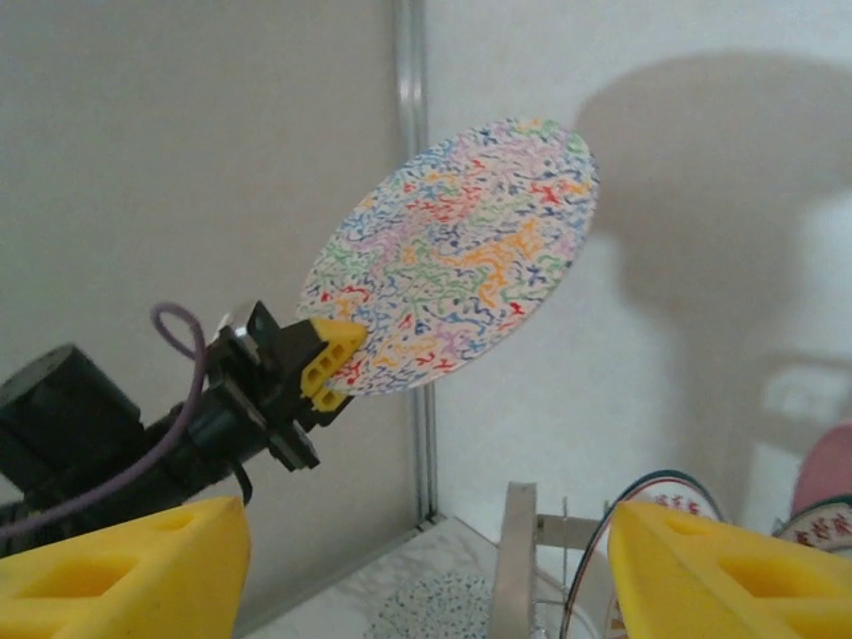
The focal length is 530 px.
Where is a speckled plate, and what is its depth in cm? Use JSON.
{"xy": [459, 245], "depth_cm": 36.2}
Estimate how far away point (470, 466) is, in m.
0.906
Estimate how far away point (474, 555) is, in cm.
87.4
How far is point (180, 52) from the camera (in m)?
0.588
